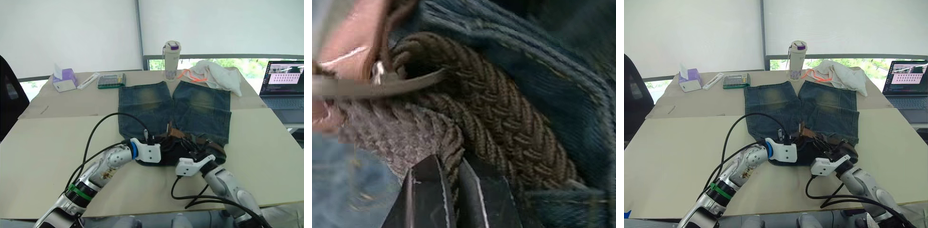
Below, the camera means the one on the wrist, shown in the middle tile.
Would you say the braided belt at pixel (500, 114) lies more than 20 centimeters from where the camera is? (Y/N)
N

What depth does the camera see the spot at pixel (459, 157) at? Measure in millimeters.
Close to 93 millimeters.

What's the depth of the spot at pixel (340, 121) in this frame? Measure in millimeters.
It's 96 millimeters away.

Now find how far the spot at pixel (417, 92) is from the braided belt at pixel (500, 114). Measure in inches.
Straight line: 0.9 inches.

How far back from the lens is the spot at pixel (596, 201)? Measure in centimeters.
It's roughly 8.8 centimeters from the lens.

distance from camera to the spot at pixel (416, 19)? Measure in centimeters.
10.9 centimeters, roughly.

